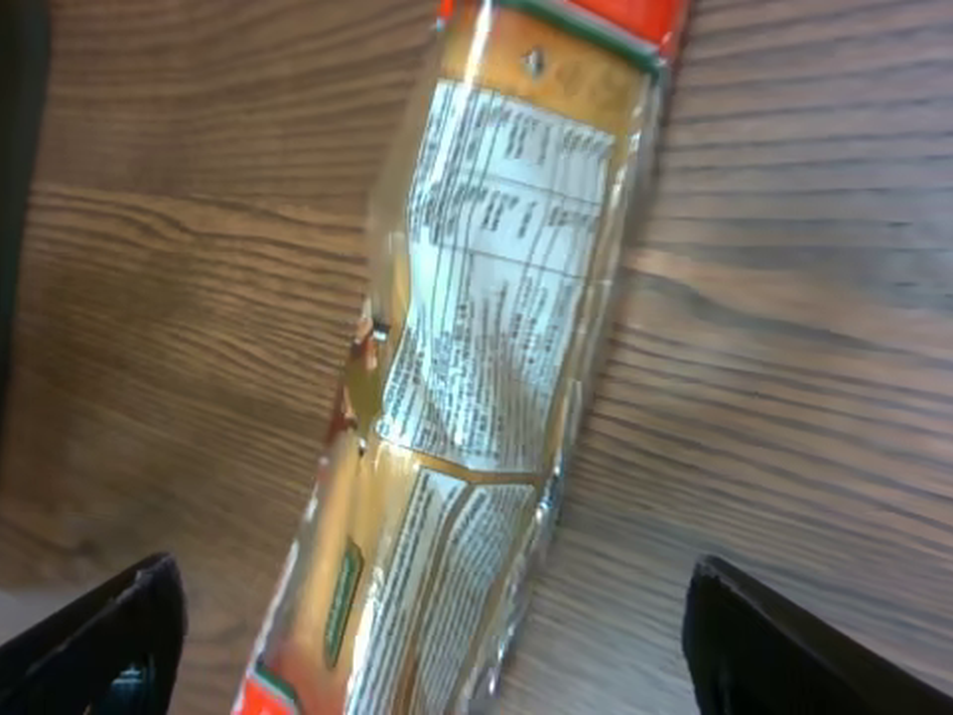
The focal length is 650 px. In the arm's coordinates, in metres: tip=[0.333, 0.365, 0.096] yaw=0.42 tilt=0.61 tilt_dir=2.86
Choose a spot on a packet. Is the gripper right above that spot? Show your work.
Packet: at (477, 398)
Spot straight below the gripper: (598, 462)
Gap right in the image ≈ -0.018 m
Gap up in the image ≈ 0.022 m
Image right, in the arm's axes = (cos(yaw), sin(yaw)) = (cos(0.42), sin(0.42)) = (0.913, 0.408)
Image up, in the arm's axes = (-sin(yaw), cos(yaw)) = (-0.408, 0.913)
Move = gap right * image right + gap up * image up = -0.018 * (0.913, 0.408) + 0.022 * (-0.408, 0.913) = (-0.025, 0.013) m
Goal = tip + move = (0.333, 0.365) + (-0.025, 0.013) = (0.308, 0.378) m
Distance to move = sqrt((-0.025)^2 + 0.013^2) = 0.028 m
Lined up (within 0.02 m)? 0.028 >= 0.02, so no
